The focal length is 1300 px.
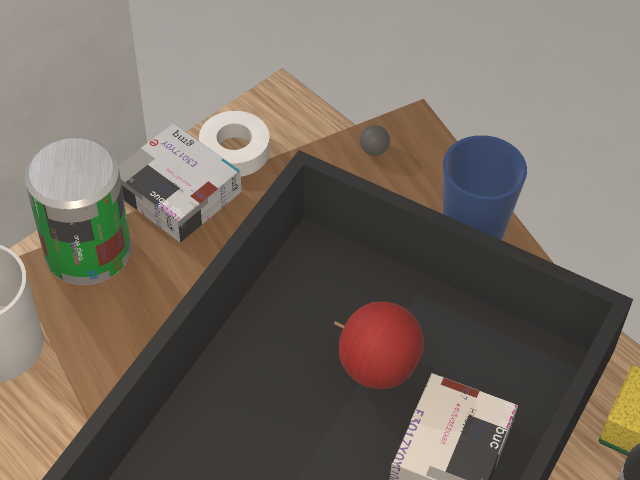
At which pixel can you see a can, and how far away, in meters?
[79,210], 1.014 meters

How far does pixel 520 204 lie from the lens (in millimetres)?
2182

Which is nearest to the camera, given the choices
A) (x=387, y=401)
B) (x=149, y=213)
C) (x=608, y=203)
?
(x=387, y=401)

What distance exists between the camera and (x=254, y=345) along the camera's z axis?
1.06m

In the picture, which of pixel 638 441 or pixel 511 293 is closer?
pixel 638 441

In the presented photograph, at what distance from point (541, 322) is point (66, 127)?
68.0cm

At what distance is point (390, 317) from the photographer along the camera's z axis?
1.00 m

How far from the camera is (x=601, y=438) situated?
3.309 feet

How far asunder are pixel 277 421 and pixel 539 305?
0.23 meters

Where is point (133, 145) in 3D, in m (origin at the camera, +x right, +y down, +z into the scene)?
(-0.233, -0.118, 1.627)

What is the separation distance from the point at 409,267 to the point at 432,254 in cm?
3.6

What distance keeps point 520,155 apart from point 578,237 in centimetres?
112.8

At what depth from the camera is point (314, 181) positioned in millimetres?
1093

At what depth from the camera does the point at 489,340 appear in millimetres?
1066

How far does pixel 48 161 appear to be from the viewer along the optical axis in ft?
3.39

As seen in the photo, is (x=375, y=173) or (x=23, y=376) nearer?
(x=23, y=376)

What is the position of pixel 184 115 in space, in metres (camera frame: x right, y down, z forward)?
(-0.239, -0.219, 2.291)

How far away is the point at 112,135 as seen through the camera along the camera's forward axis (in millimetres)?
1584
